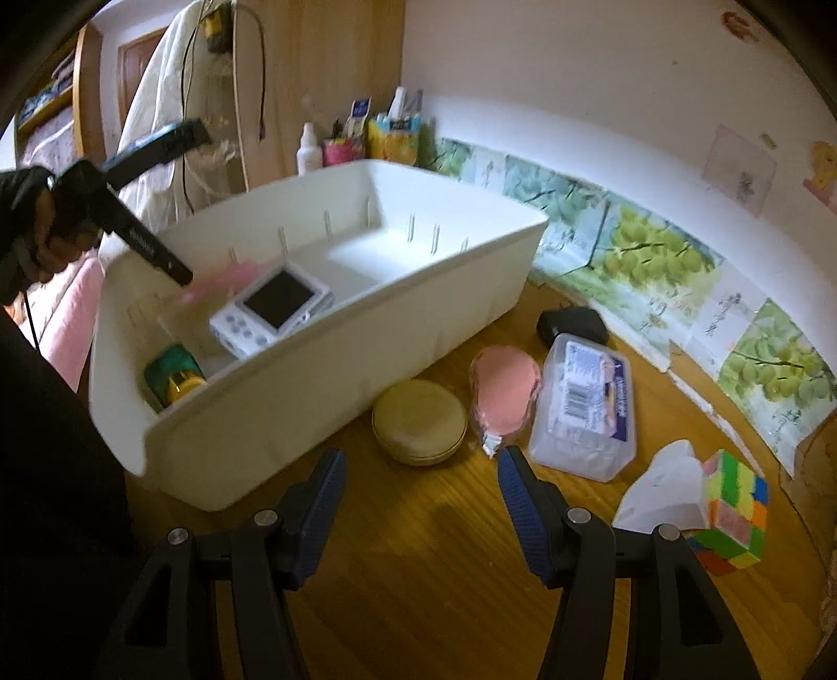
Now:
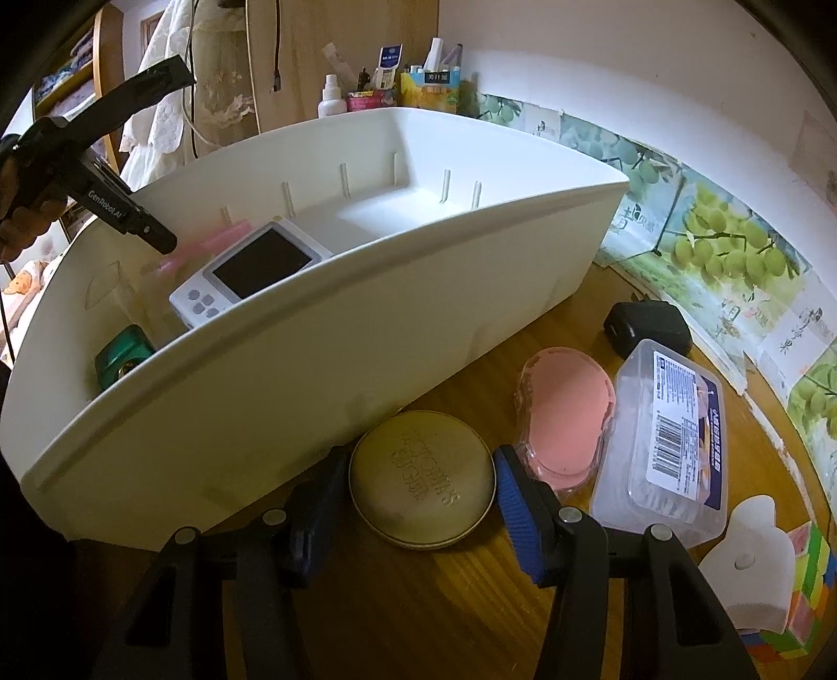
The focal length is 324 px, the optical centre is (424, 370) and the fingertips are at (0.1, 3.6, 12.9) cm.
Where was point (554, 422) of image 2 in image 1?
[494, 393]
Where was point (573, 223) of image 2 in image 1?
[506, 258]
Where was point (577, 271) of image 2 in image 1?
[512, 293]
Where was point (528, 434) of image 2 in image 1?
[477, 402]
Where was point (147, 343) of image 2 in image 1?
[192, 357]
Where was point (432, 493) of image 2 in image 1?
[424, 430]
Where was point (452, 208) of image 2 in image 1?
[417, 248]
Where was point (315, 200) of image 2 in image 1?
[305, 241]
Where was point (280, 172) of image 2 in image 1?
[276, 219]
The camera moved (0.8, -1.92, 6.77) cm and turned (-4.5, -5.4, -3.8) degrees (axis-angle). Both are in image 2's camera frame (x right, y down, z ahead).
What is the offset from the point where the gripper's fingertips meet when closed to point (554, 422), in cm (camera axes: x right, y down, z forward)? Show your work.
Same point in image 1: (494, 393)
Lens distortion: small
Without the rotation = (494, 393) rotated by (4.5, 5.4, 3.8) degrees = (526, 373)
Parallax in y = 373 - 422 = -49 px
Pixels from centre = 373 - 370 = 3 px
Depth = (focal length * move down - pixels from centre * move ahead) / parallax = (324 * (-1.92) - 3 * 6.77) / (-49) = (-622.08 - 20.31) / (-49) = -642.39 / (-49) = 13.1 cm
Right of the camera ~ 5.6 cm
Down from the camera ~ 2.3 cm
Offset = (right, down, depth) - fingertips = (5.6, 2.3, 13.1) - (0.1, 3.6, 12.9) = (5.5, -1.3, 0.2) cm
Would the fingertips close on that exact spot? no
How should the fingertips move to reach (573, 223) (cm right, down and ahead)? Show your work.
Same point in image 1: (506, 258)
Lens distortion: too large to triangulate
Depth by eye ~ 12.3 cm
Right of the camera ~ 6.7 cm
Down from the camera ~ -6.6 cm
Offset = (right, down, depth) - fingertips = (6.7, -6.6, 12.3) - (0.1, 3.6, 12.9) = (6.6, -10.2, -0.6) cm
Would the fingertips close on that exact spot? no
